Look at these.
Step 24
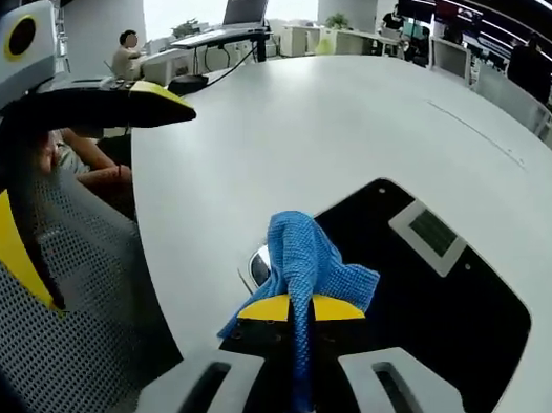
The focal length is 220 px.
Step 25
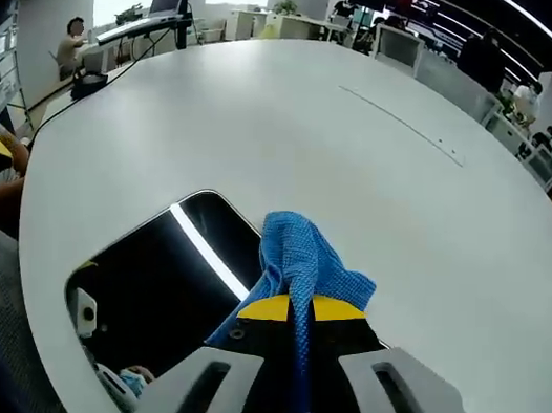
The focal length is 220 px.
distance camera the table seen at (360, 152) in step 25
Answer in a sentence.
That's 24.4 cm.
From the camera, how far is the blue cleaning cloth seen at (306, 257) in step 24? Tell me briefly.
Looks like 11.9 cm.
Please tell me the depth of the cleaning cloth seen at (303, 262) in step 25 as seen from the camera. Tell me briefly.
Looks like 11.3 cm.
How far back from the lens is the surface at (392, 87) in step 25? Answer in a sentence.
That's 48.4 cm.
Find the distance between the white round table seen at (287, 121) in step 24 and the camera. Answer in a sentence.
The white round table seen at (287, 121) in step 24 sits about 29.0 cm away.
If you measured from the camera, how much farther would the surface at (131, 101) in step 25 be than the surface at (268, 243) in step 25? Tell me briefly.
Roughly 13.5 cm.
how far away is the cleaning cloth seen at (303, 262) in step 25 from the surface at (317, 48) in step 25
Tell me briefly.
roughly 84.6 cm
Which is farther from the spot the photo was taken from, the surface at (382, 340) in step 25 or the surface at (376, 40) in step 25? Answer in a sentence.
It would be the surface at (376, 40) in step 25.
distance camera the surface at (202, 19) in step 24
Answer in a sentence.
The surface at (202, 19) in step 24 sits about 256.1 cm away.
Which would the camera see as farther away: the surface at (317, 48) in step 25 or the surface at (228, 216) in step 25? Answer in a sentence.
The surface at (317, 48) in step 25 is the farther one.
